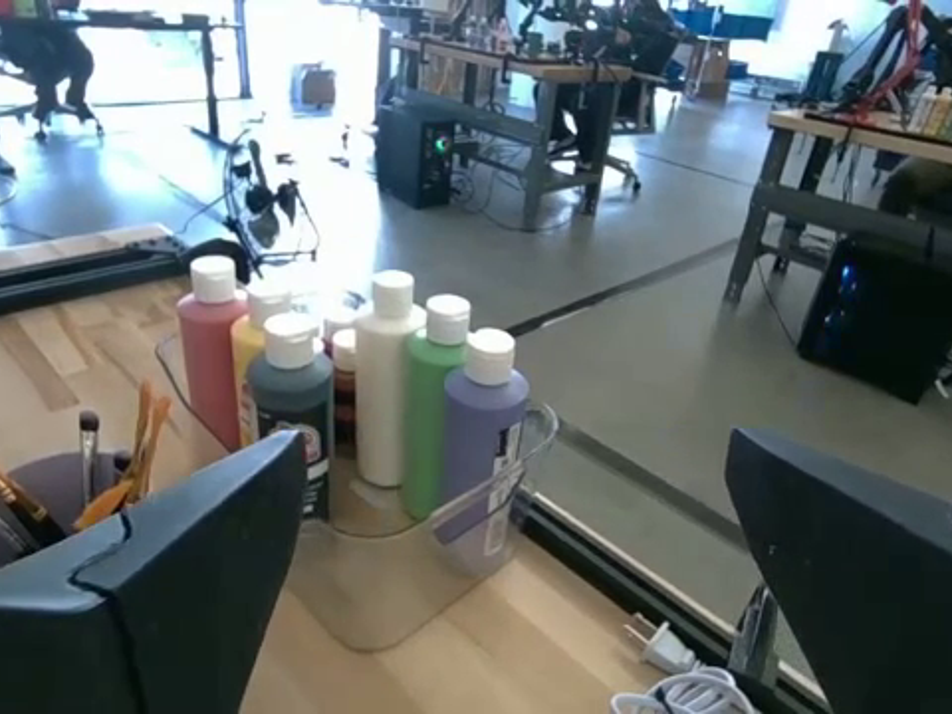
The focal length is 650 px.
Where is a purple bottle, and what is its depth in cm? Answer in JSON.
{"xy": [486, 387], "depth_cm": 36.6}
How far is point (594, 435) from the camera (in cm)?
200.5
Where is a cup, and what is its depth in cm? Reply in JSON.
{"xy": [50, 476], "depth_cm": 30.6}
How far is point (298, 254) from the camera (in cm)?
290.8
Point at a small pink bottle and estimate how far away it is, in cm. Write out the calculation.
Pixel: (213, 306)
Edges: (203, 421), (215, 257)
Apparent size = √((215 - 203)² + (421 - 257)²) = 164 px
True size ≈ 11.5 cm
Distance = focal length · true size / apparent size = 650 · 11.5 / 164 = 45.6 cm
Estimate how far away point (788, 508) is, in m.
0.091
